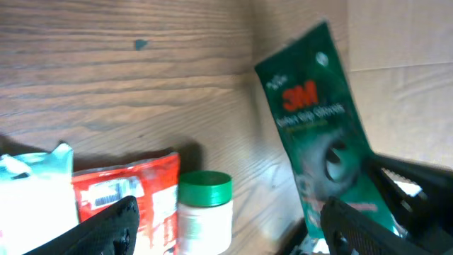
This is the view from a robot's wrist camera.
Is the gripper's horizontal pixel coordinate smaller or larger than the white barcode label near (164,197)'s, when x is measured from the right edge of the camera image? Smaller
Sweeping your eyes left to right across the picture, which one do you see second, the white barcode label near (164,197) or the green glove pack near (301,74)? The green glove pack
To bring the green glove pack near (301,74) within the gripper's grasp, should the gripper travel toward the camera image's right side? Yes
Suppose you tipped the photo onto its side so its top edge faced right. Which of the green glove pack near (301,74) or the white barcode label near (164,197) would sit nearer the left edge? The white barcode label
